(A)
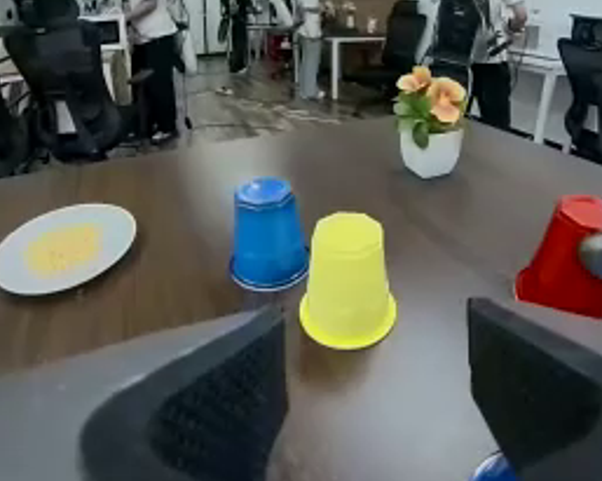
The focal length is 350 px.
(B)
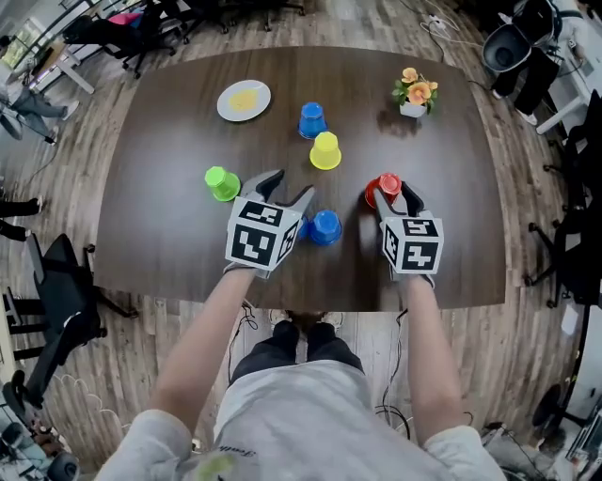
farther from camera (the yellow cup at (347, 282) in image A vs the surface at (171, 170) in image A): surface at (171, 170) in image A
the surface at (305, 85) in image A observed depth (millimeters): 3708
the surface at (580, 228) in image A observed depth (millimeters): 177
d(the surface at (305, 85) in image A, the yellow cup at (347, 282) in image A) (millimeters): 3879
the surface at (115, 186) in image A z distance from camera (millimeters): 477
